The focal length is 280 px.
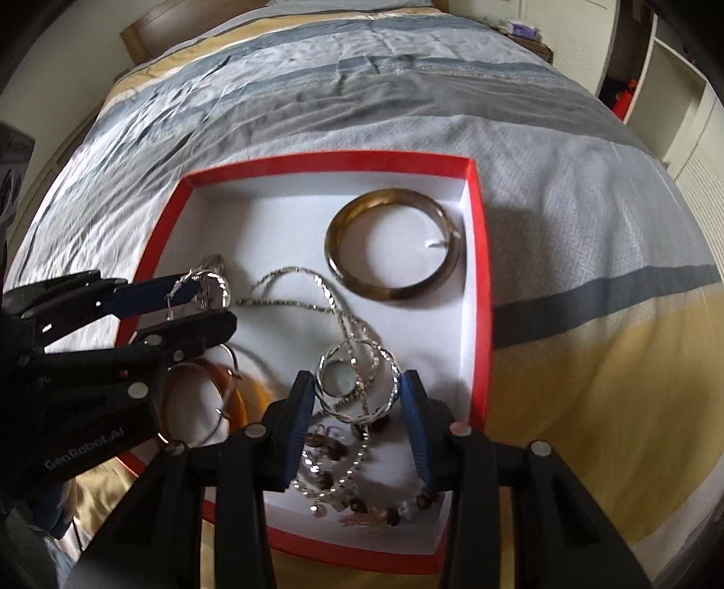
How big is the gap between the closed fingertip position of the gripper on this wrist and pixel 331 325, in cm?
3.5

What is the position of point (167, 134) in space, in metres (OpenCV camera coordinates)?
(-0.306, -0.274, 0.306)

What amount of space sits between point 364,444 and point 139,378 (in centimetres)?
10.3

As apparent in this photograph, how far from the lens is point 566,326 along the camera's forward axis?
12.3 centimetres

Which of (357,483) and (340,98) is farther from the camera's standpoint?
(340,98)

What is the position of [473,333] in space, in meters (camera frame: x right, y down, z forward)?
(0.054, 0.013, 0.121)

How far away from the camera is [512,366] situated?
0.124m

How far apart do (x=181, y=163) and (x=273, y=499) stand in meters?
0.340

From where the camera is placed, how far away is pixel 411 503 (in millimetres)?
106

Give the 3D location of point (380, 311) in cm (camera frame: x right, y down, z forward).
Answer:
(1.2, 0.4, 14.7)

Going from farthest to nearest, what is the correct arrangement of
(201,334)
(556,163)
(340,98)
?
1. (340,98)
2. (556,163)
3. (201,334)

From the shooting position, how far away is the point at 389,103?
0.226 metres

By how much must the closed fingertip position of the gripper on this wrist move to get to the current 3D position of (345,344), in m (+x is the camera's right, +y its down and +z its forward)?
(-0.007, -0.016, 0.014)

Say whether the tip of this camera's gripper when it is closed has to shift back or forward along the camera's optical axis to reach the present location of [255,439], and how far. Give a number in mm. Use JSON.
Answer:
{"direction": "back", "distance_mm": 61}

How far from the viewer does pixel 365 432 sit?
12.5 centimetres

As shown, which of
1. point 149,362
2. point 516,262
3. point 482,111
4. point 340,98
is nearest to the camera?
point 149,362

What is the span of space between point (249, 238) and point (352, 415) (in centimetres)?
13.0

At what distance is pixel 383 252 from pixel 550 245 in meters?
0.109

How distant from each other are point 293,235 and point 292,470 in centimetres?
14.0

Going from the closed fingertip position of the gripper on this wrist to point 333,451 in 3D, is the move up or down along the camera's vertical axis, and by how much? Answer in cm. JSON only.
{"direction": "down", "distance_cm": 3.5}

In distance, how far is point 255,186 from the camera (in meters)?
0.176

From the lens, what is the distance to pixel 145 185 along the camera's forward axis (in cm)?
24.6

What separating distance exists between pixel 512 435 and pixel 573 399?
41mm

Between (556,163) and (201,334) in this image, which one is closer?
(201,334)

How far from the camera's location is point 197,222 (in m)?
0.184

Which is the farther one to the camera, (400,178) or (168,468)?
(400,178)

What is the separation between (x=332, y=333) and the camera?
14.6 centimetres
